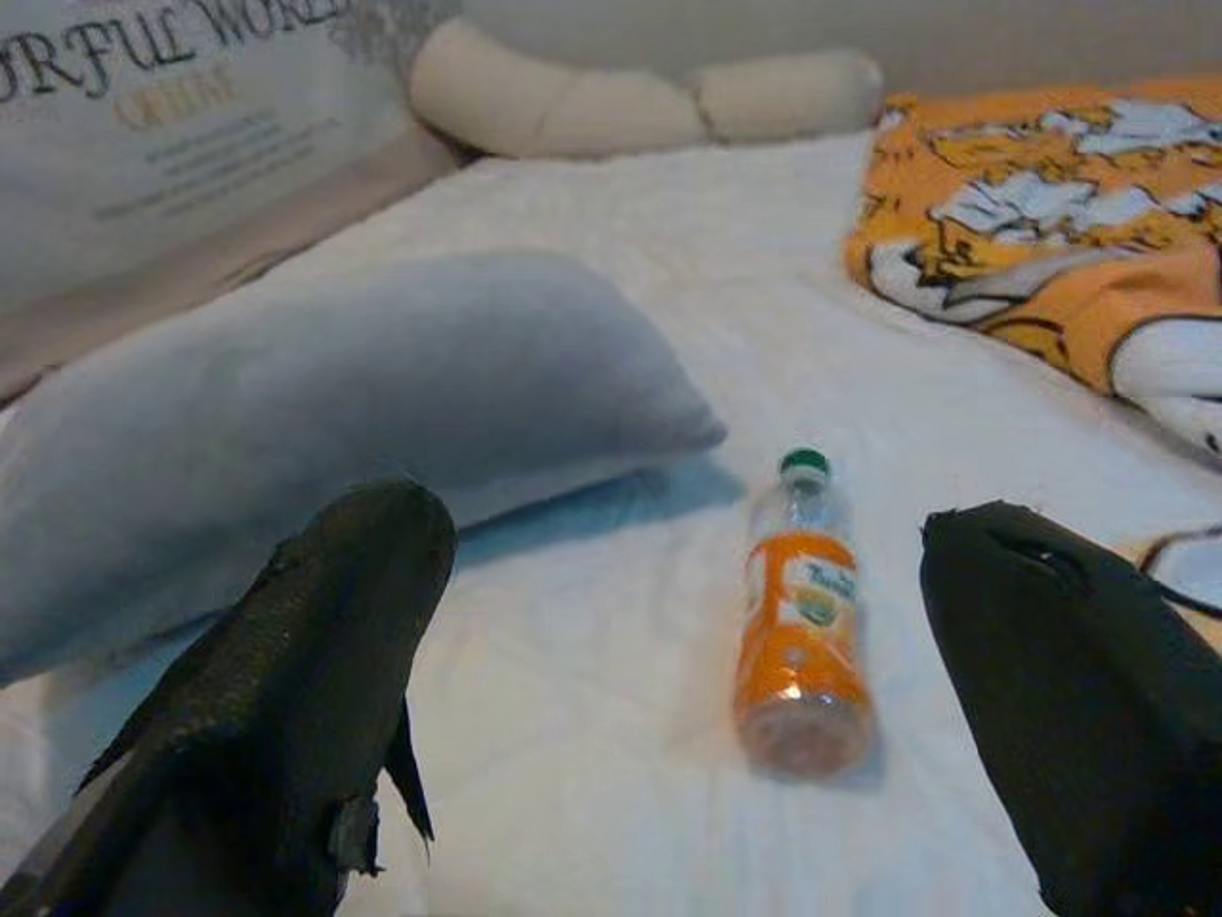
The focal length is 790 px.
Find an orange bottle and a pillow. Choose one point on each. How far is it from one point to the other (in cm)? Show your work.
Orange bottle: pixel (802, 621), depth ≈ 32.9 cm
Pillow: pixel (174, 134), depth ≈ 93.3 cm
Offset across the image ≈ 75.9 cm
Depth offset = 93.3 − 32.9 = 60.4 cm
Straight-line distance = √(offset across the image² + depth offset²) = √(75.9² + 60.4²) = 97.0 cm
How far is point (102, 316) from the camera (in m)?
0.861
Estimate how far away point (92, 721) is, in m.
0.424
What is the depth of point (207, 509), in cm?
38.2
